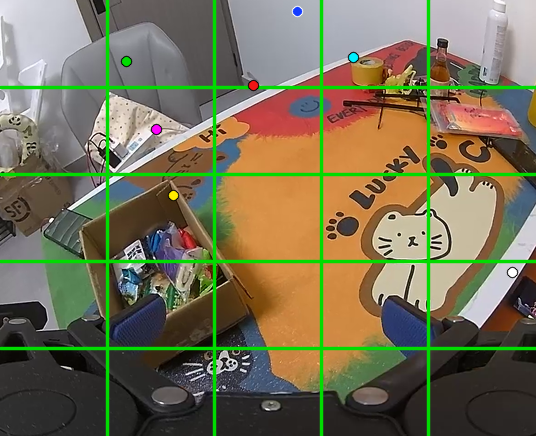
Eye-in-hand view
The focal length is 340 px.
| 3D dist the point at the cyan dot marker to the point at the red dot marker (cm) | 144 |
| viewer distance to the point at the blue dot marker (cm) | 142 |
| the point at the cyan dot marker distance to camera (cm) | 90 |
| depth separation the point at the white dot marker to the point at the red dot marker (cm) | 182 |
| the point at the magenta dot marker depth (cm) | 113 |
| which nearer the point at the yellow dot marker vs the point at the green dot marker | point at the yellow dot marker |
